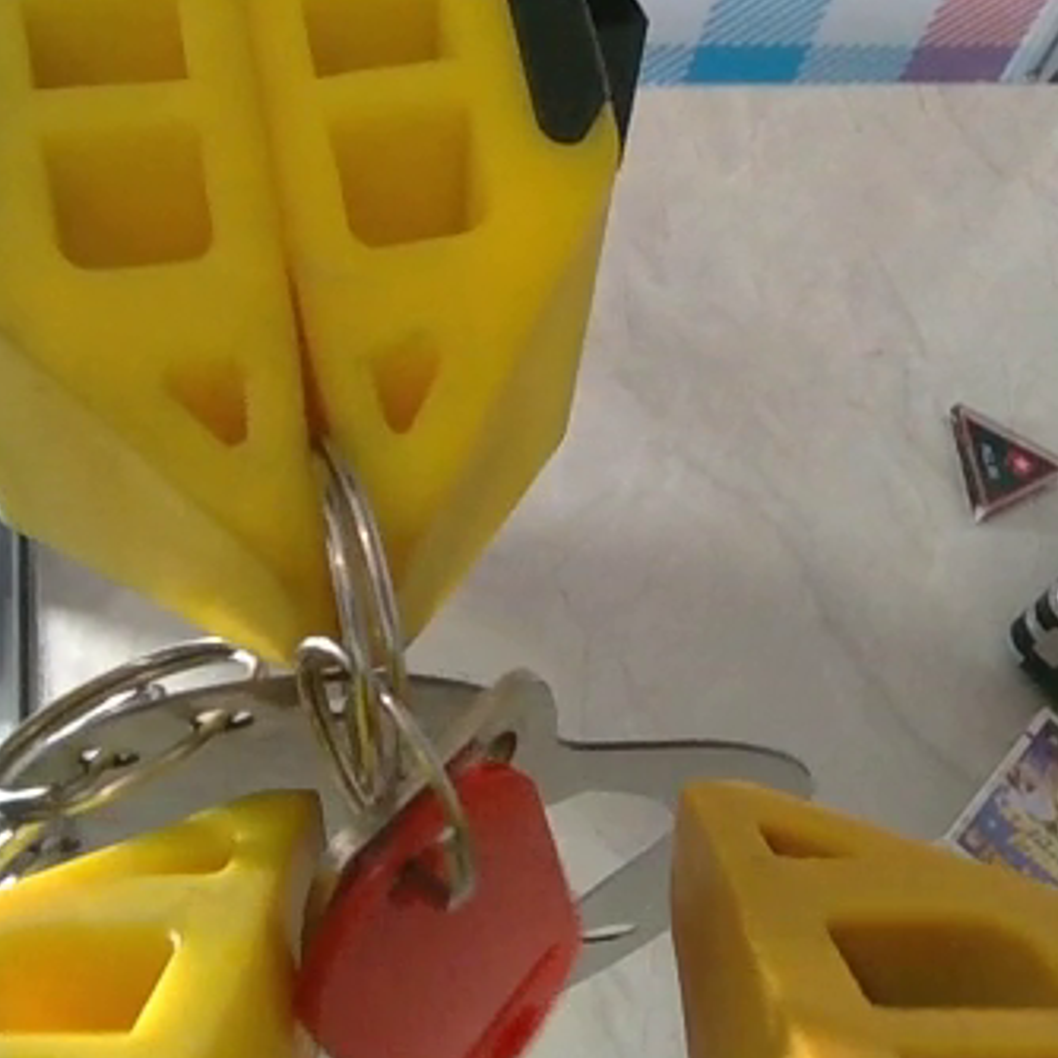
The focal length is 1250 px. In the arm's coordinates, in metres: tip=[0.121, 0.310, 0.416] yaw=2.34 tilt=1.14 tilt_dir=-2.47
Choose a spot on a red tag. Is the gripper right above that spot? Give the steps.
Red tag: pixel (448, 939)
Going straight down, the gripper lands at: (499, 857)
Error right in the image: about -0.005 m
Error up in the image: about -0.006 m
Image right, in the arm's axes = (cos(yaw), sin(yaw)) = (cos(2.34), sin(2.34)) = (-0.696, 0.718)
Image up, in the arm's axes = (-sin(yaw), cos(yaw)) = (-0.718, -0.696)
Move = error right * image right + error up * image up = -0.005 * (-0.696, 0.718) + (-0.006) * (-0.718, -0.696) = (0.008, 0.001) m
Target = tip + move = (0.121, 0.310) + (0.008, 0.001) = (0.129, 0.311) m
Length of the move = sqrt(0.008^2 + 0.001^2) = 0.008 m
Lined up (within 0.02 m)? 0.008 < 0.02, so yes
